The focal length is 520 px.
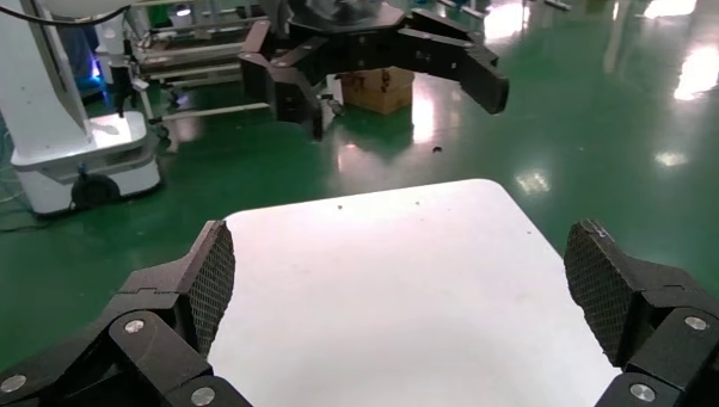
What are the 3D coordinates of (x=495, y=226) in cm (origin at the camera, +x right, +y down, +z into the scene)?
(24.0, 4.0, 92.2)

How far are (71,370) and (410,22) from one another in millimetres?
313

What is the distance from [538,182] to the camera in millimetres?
2367

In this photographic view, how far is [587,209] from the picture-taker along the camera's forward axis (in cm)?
216.0

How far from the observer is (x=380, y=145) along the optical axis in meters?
2.780

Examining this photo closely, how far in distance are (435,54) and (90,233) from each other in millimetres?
2247

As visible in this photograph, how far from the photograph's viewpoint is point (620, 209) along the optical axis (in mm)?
2144

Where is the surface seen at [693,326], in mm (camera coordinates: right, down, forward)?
(63, 23, 97)

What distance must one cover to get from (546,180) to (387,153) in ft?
2.617

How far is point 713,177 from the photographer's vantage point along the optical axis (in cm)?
230.9

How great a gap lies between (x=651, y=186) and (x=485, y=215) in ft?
5.588

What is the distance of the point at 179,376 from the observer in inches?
3.45

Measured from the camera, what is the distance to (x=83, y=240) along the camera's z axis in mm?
2181

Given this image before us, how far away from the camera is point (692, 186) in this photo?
2258 millimetres

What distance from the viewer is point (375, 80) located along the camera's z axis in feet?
10.072

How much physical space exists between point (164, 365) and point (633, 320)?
0.321 ft

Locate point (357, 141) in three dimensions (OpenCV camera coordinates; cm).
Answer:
(-0.9, -33.6, 283.4)
